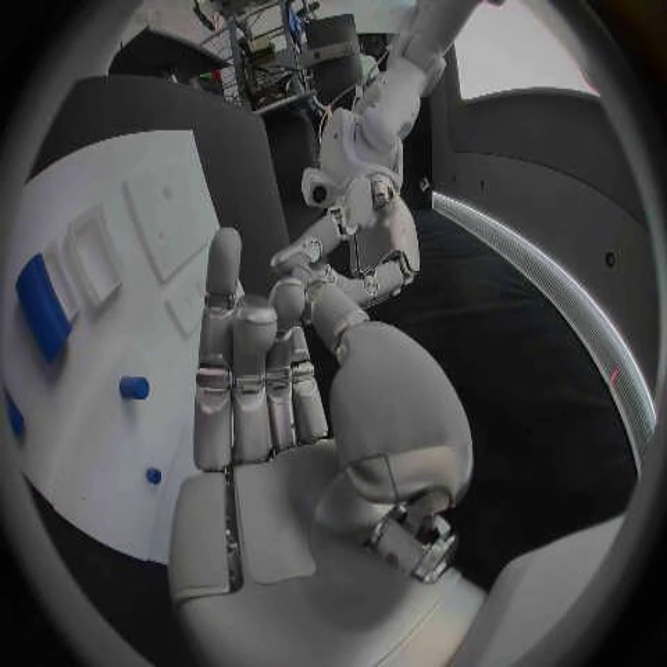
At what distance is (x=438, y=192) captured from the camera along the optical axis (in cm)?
219.1

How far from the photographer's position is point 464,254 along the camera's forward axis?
1.411 meters

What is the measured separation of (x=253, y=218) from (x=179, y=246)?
0.903 ft

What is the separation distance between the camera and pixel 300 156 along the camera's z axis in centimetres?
105.0

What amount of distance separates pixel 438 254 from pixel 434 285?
0.470 m

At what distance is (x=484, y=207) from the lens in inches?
54.11

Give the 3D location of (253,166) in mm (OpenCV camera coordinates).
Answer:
(-215, -375, 421)

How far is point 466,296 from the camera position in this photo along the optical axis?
1057 millimetres

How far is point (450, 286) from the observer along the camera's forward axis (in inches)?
45.44

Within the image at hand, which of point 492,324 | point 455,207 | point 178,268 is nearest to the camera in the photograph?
point 178,268

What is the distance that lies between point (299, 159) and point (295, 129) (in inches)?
6.64

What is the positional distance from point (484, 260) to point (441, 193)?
1.377m

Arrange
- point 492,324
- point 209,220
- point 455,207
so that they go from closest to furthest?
point 209,220
point 492,324
point 455,207

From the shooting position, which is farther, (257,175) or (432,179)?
(432,179)

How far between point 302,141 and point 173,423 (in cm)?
138.5

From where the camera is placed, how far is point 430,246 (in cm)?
161.4

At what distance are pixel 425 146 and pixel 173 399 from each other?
324.1cm

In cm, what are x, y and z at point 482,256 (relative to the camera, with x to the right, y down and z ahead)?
(142.8, -57.0, 135.1)

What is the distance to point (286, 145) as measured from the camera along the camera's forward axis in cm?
99.7

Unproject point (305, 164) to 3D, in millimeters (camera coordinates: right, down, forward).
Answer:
(-172, -919, 1079)

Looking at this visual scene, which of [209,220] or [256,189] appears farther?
[256,189]

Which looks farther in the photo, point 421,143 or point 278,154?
point 421,143

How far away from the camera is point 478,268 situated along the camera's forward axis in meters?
1.233
